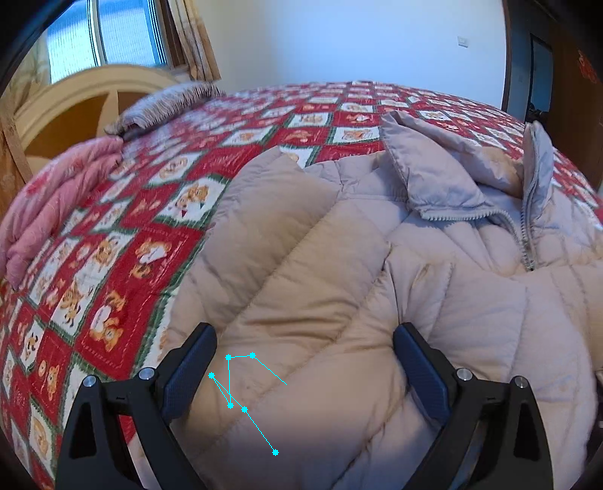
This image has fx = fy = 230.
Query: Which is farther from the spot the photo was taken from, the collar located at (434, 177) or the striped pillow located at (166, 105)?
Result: the striped pillow
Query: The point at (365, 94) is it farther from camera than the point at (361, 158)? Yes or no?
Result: yes
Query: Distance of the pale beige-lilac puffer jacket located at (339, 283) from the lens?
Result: 4.5 in
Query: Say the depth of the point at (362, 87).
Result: 28.6 in
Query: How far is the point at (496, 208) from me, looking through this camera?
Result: 5.7 in
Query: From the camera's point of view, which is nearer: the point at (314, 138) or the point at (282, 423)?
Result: the point at (282, 423)
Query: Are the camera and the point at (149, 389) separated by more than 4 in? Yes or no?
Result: no
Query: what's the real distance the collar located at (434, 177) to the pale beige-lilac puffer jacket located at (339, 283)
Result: 4.2 in
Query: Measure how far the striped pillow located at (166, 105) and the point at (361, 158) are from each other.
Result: 41.7 in
